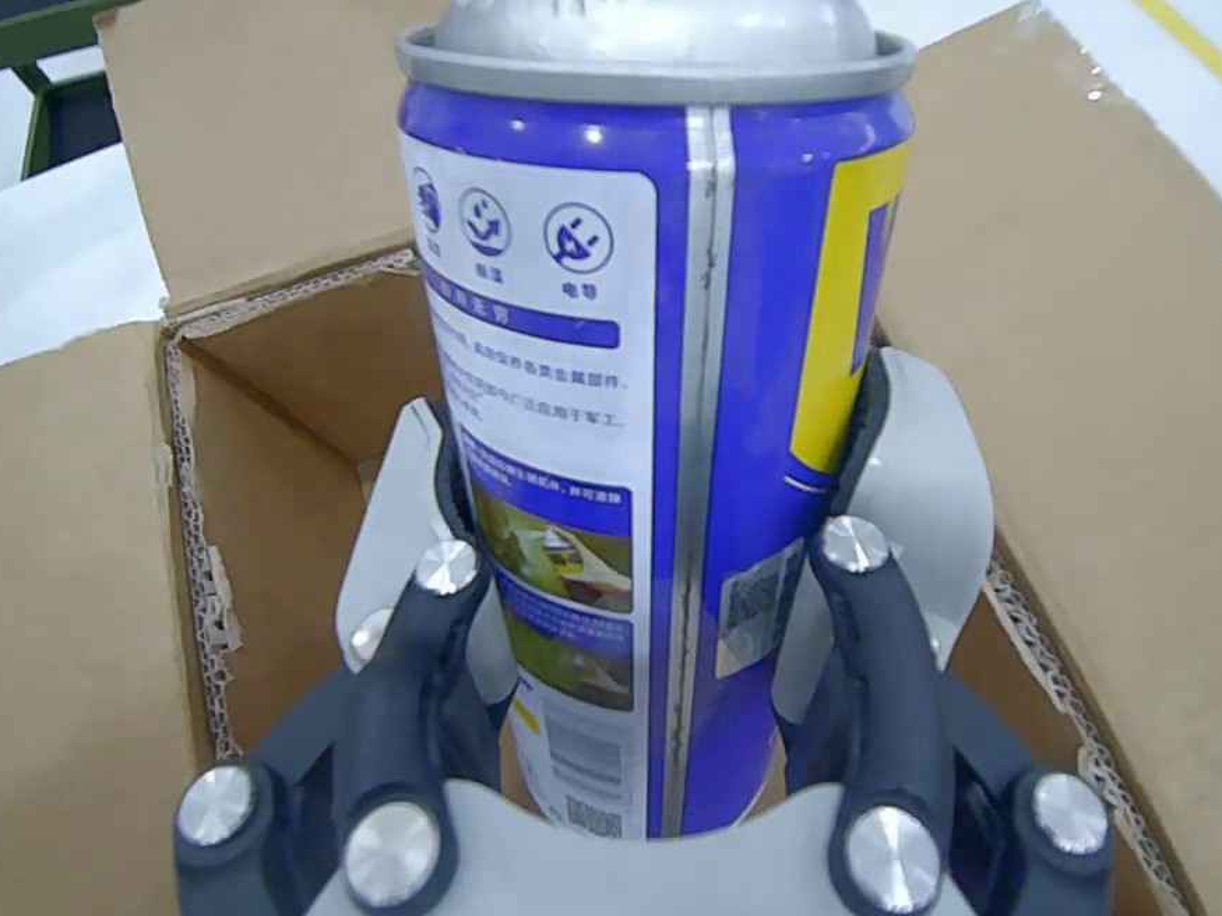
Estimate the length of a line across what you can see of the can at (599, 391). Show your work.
Actual span ~ 5.5 cm
Endpoints: (446, 391), (855, 391)
Span in pixels = 855 - 446 = 409 px
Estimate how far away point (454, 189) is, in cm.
7.1
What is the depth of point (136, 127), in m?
0.230
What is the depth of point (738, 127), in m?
0.065
